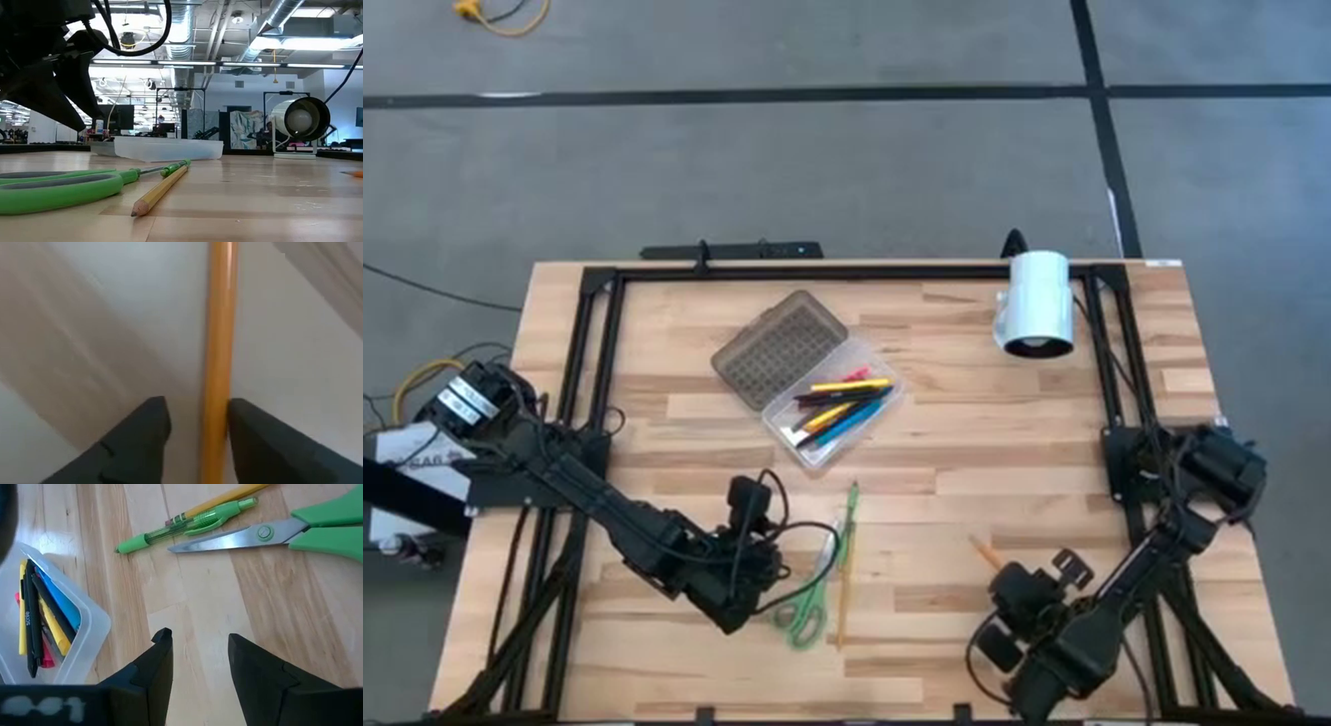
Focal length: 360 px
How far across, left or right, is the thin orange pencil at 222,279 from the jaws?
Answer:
0.7 cm to the right
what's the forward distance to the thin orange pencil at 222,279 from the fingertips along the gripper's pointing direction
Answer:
Around 0.6 cm
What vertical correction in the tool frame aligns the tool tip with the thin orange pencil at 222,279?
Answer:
3.9 cm up
